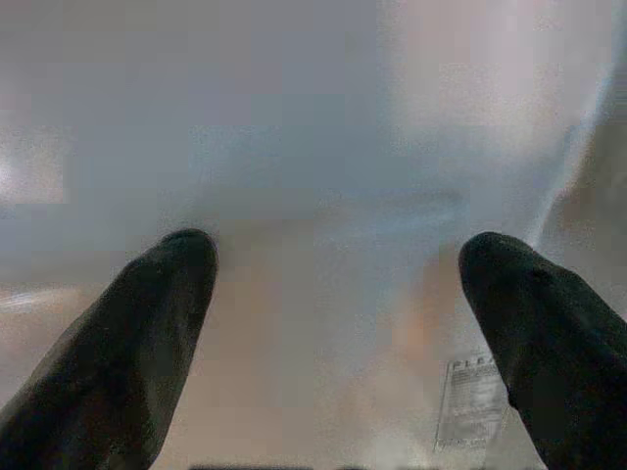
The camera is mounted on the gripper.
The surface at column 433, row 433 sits 17.7 cm from the camera.
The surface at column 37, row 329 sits 10.1 cm from the camera.
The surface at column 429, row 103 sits 9.2 cm from the camera.
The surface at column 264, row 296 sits 11.1 cm from the camera.
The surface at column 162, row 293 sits 7.1 cm from the camera.
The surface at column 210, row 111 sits 8.9 cm from the camera.
